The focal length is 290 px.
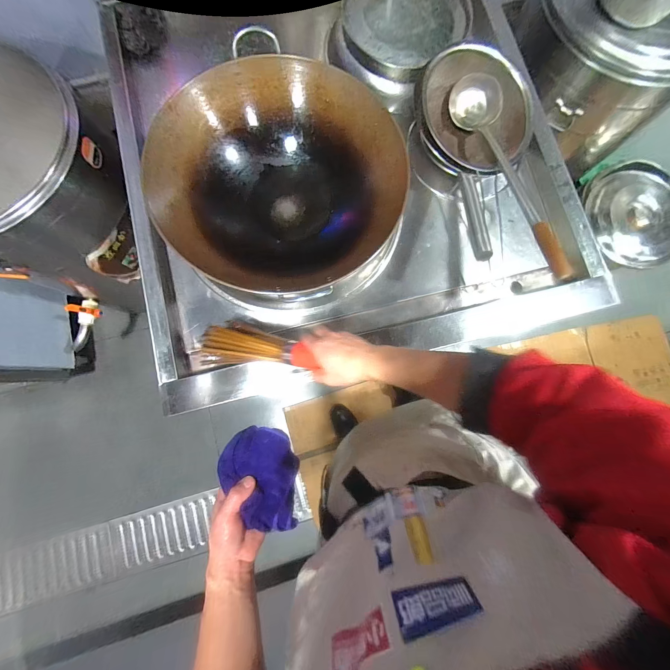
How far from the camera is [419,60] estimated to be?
687 millimetres

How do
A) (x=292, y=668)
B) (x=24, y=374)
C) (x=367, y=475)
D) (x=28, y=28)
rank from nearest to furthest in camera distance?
(x=292, y=668)
(x=367, y=475)
(x=28, y=28)
(x=24, y=374)

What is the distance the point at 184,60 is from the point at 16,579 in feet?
6.978

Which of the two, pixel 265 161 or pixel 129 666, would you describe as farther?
pixel 129 666

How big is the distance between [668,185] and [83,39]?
80.16 inches

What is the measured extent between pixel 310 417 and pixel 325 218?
0.977 meters

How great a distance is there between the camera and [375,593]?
22.2 cm

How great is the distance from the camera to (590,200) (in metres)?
1.050

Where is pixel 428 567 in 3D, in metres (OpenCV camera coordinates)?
(0.073, 0.182, 0.227)

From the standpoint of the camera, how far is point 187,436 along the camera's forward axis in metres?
1.373

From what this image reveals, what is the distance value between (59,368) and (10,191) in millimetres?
790

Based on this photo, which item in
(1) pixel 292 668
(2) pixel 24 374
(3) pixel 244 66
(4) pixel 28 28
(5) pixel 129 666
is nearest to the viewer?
(1) pixel 292 668

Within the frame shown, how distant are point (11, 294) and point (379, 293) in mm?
1308

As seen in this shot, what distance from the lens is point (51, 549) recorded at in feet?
4.037

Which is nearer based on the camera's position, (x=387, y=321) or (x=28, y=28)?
(x=387, y=321)

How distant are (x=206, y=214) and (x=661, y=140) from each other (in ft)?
5.676

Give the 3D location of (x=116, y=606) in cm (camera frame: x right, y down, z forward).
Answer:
(-95.6, 118.6, 126.5)

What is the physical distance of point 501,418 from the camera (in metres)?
0.305

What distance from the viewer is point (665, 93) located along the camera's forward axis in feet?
2.778

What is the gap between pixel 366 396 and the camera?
1.352 meters

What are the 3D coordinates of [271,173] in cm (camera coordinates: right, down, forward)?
(-15.4, -39.0, 69.9)

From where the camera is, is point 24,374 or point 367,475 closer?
point 367,475

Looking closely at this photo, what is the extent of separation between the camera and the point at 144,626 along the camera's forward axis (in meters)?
1.244
